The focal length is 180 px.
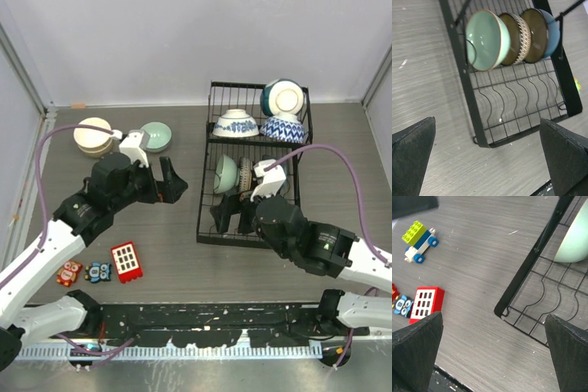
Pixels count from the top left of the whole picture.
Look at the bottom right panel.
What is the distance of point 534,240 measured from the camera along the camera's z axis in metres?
0.42

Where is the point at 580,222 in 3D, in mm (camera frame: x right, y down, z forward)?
(141, -111, 268)

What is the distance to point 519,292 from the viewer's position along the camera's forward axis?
1.290ft

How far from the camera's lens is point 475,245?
478 mm

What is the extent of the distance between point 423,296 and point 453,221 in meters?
0.25

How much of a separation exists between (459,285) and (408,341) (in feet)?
1.21

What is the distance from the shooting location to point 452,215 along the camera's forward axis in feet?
1.79

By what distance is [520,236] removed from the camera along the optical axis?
43.8 centimetres

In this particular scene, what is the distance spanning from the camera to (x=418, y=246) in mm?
504

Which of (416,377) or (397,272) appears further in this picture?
(397,272)

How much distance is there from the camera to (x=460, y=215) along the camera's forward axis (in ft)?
1.75

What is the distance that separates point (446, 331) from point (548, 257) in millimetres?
294

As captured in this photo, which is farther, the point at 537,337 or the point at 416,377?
the point at 537,337

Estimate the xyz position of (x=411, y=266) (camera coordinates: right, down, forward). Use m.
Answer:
(-0.236, -0.084, 0.538)

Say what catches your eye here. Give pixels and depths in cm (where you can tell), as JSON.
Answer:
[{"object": "large black wire dish rack", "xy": [530, 257]}, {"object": "pale green ceramic bowl", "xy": [580, 234], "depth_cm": 27.3}]

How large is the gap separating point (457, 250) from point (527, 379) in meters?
0.36

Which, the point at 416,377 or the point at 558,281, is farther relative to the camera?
the point at 558,281

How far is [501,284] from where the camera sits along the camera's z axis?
1.366 ft
